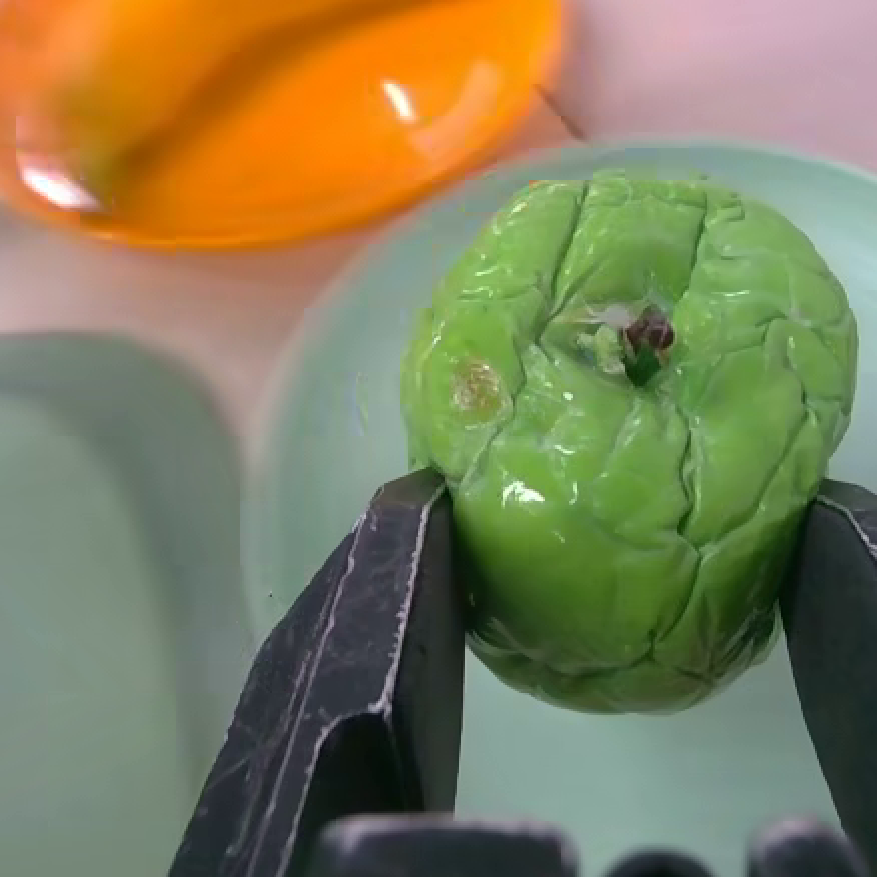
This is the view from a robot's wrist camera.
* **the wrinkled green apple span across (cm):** 4.8
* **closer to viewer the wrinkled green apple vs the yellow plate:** wrinkled green apple
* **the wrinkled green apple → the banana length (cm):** 24.5
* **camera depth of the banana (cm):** 25.4
